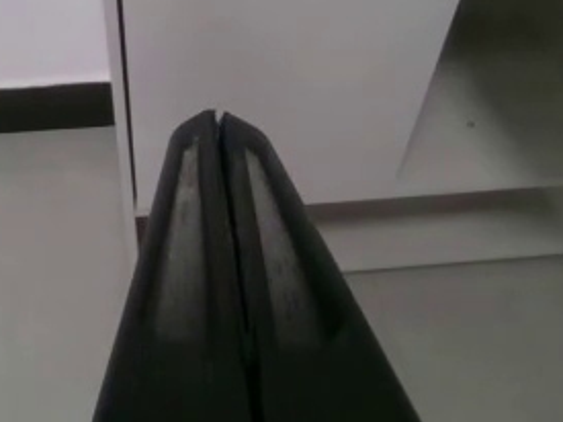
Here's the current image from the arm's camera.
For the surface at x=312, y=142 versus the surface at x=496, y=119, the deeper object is the surface at x=496, y=119.
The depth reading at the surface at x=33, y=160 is 669 mm.
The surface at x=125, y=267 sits 623 mm from the camera.
